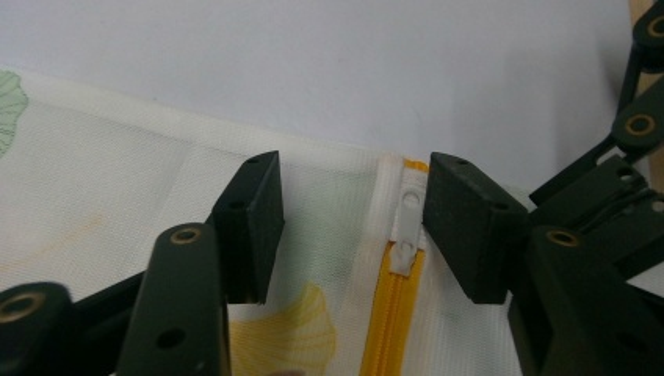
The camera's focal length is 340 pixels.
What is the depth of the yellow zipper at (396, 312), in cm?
9.8
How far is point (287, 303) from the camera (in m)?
0.100
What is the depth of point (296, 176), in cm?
11.6
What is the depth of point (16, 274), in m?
0.096
